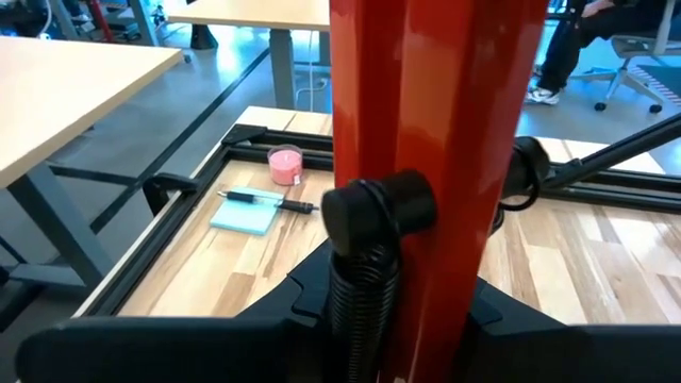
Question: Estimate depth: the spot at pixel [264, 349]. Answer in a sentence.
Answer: The picture puts the spot at pixel [264, 349] at a depth of 0.035 metres.

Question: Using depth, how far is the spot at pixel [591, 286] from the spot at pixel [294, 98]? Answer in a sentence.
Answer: The spot at pixel [294, 98] lies at a distance from the spot at pixel [591, 286] of about 1.648 metres.

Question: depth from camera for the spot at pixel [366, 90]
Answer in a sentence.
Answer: From where the picture was taken, the spot at pixel [366, 90] is about 0.062 metres away.

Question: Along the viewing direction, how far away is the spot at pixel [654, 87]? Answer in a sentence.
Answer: From the lens, the spot at pixel [654, 87] is about 2.487 metres away.

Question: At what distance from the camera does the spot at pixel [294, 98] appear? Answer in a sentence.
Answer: The distance between the camera and the spot at pixel [294, 98] comes out to 1.824 metres.

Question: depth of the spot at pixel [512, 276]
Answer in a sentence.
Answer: The depth of the spot at pixel [512, 276] is 0.408 metres.

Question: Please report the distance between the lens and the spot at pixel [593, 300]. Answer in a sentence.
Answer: The spot at pixel [593, 300] is at a depth of 0.386 metres.

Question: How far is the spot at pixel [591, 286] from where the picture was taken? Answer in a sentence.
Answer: The spot at pixel [591, 286] sits 0.400 metres from the camera.

